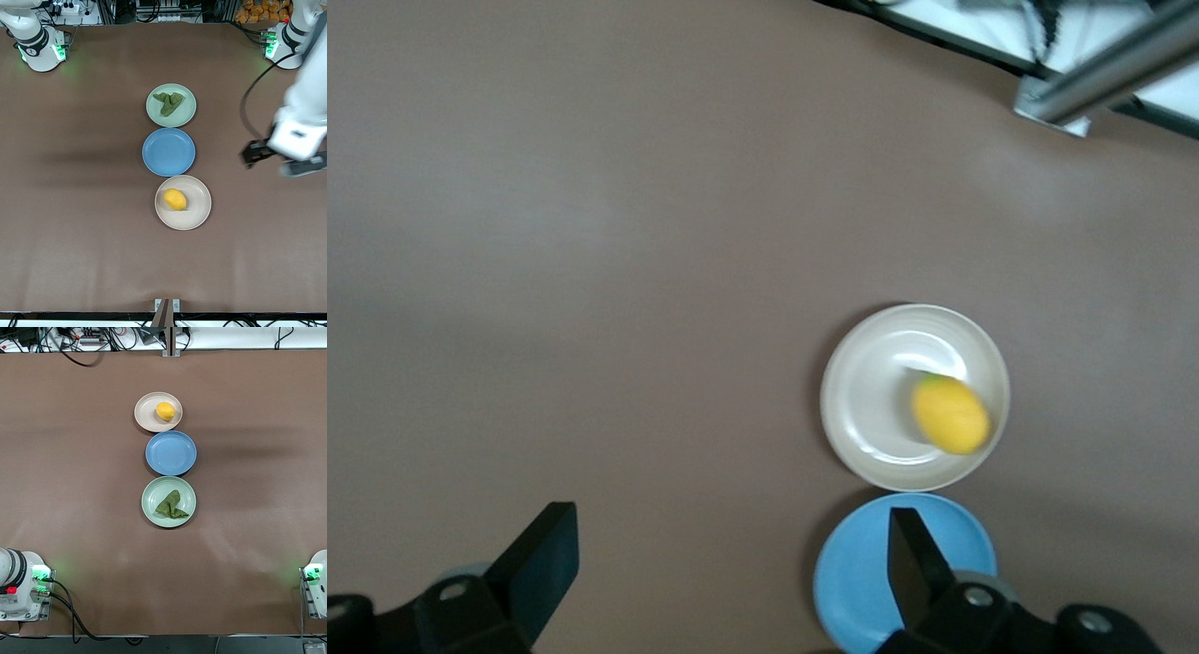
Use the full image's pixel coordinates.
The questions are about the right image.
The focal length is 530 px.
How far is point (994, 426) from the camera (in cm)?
55.9
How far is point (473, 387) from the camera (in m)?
0.532
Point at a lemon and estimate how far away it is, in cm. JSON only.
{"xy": [951, 414], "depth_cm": 51.0}
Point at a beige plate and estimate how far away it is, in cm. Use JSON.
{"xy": [872, 408], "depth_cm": 55.9}
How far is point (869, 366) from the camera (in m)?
0.555
